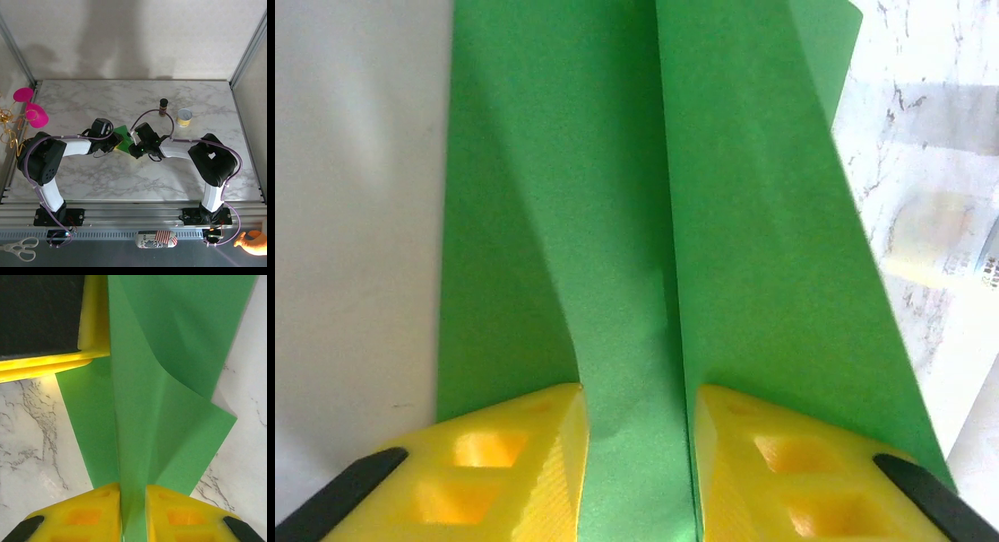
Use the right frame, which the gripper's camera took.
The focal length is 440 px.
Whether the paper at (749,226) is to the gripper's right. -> Yes
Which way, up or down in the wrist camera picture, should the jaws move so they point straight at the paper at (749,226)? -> Up
